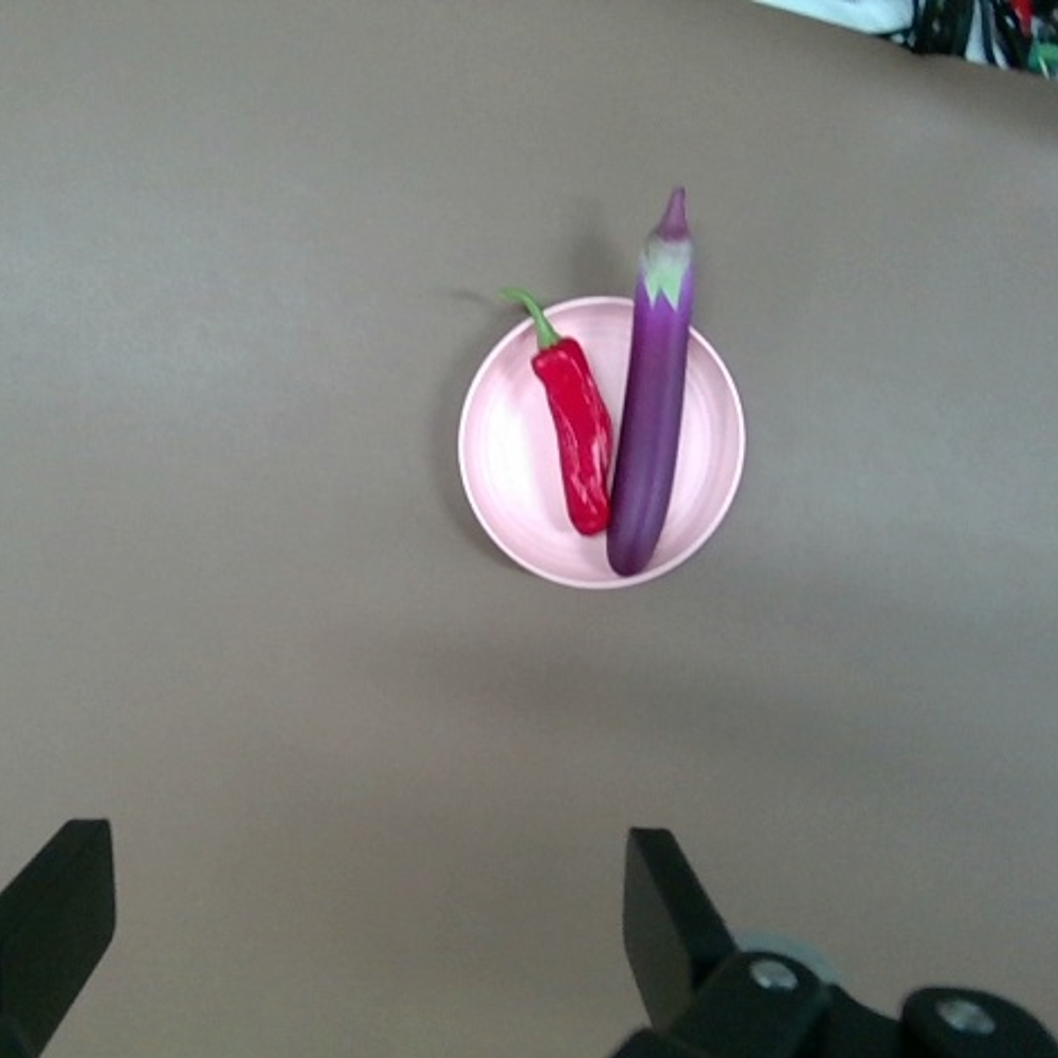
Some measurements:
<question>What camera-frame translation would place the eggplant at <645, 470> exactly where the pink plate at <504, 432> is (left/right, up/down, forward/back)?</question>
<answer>9 cm left, 3 cm up, 4 cm forward</answer>
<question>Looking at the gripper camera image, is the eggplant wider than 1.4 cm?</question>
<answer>Yes</answer>
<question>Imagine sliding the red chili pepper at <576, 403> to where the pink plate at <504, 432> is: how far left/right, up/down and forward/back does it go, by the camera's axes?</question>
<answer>4 cm left, 2 cm down, 3 cm forward</answer>
